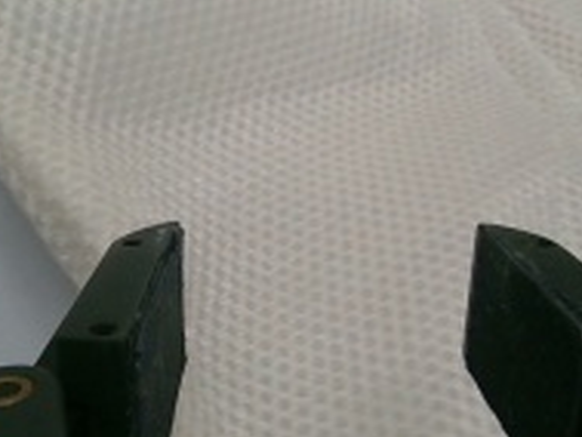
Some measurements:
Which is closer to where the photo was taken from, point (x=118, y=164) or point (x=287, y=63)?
Point (x=118, y=164)
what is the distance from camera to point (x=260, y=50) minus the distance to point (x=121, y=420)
13.3 cm
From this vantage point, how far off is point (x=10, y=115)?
17.1 cm
